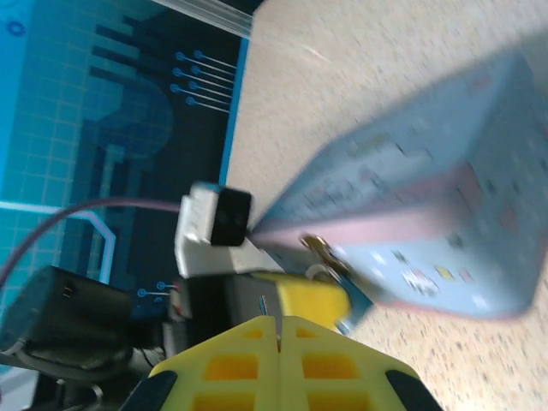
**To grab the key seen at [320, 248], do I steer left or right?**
Right

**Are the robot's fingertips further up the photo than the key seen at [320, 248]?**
No

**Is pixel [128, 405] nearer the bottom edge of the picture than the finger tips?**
Yes

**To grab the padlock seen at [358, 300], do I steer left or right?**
Right

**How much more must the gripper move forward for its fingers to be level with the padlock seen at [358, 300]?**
78 mm

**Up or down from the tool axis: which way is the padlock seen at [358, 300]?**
Down

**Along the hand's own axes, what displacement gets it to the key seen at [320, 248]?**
25 mm right; 37 mm down; 100 mm forward

